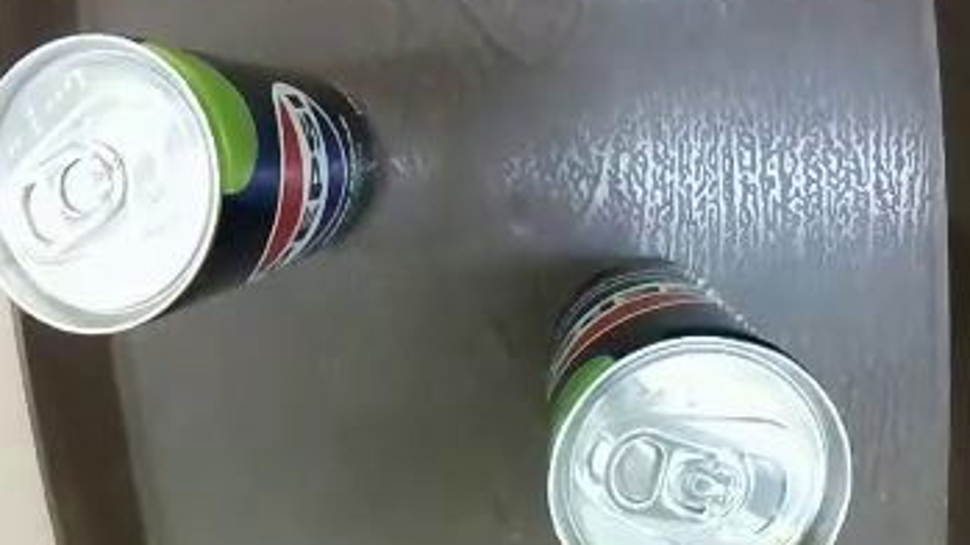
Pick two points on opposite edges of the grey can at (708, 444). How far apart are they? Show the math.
Real size ≈ 5.0 cm
Endpoints: (551, 444), (846, 444)
Apparent size = 846 - 551 = 295 px
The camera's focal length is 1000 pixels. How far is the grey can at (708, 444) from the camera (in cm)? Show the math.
Distance from the camera = focal length × real size / apparent size = 1000 × 5.0 / 295 = 16.9 cm
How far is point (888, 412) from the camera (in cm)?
28.9
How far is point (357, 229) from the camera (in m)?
0.27
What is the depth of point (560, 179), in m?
0.27
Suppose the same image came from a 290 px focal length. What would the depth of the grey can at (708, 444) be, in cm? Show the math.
Distance from the camera = focal length × real size / apparent size = 290 × 5.0 / 295 = 4.9 cm
